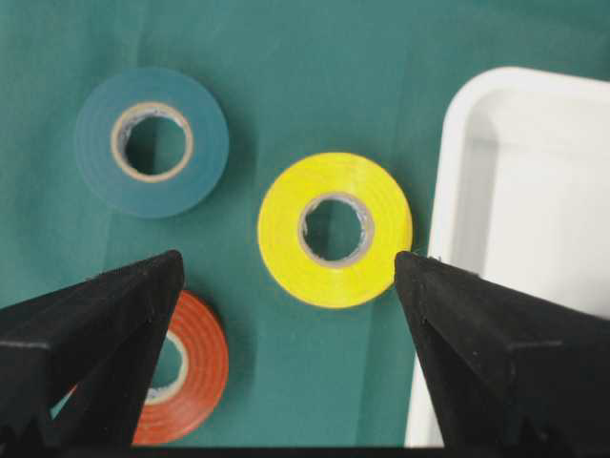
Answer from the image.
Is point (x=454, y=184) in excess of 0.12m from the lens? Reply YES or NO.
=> YES.
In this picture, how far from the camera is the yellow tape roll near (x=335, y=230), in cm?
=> Approximately 30.4cm.
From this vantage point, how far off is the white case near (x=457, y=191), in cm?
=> Approximately 27.3cm.
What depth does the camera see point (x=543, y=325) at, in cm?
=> Approximately 9.2cm.
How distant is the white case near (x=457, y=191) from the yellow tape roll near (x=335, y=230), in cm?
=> Approximately 6.3cm.
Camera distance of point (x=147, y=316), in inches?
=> Approximately 5.1in.
